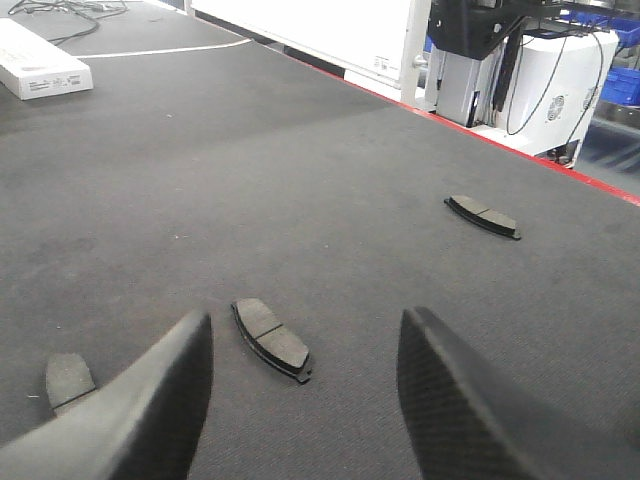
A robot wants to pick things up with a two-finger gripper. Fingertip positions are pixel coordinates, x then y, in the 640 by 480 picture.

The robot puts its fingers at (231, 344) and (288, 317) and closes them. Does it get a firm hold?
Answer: Yes

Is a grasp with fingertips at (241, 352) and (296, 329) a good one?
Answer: Yes

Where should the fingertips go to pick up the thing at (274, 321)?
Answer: [[240, 349], [289, 324]]

